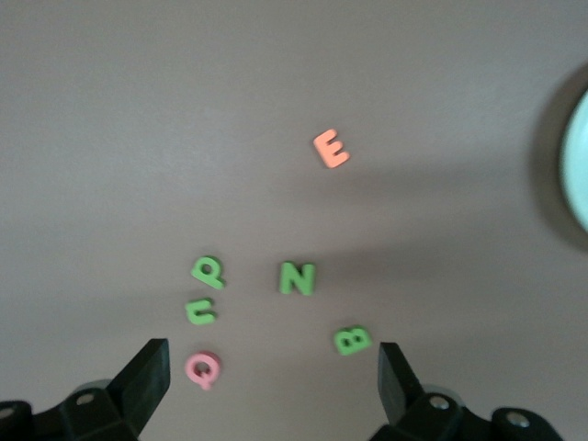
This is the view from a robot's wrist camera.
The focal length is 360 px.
### Tell which is farther away: pixel x=390, y=361 or pixel x=462, y=393.
[A] pixel x=390, y=361
[B] pixel x=462, y=393
[B] pixel x=462, y=393

### Tell which is farther away: the pink letter @ x=203, y=368 or pixel x=479, y=424.
[A] the pink letter @ x=203, y=368
[B] pixel x=479, y=424
[A] the pink letter @ x=203, y=368

### Tell which is farther away: pixel x=503, y=327 or pixel x=126, y=52.
[A] pixel x=126, y=52
[B] pixel x=503, y=327
[B] pixel x=503, y=327

### Give an estimate of the distance between pixel x=224, y=310 and the pink letter @ x=203, y=368.
[A] 67 millimetres
[B] 45 millimetres
[A] 67 millimetres

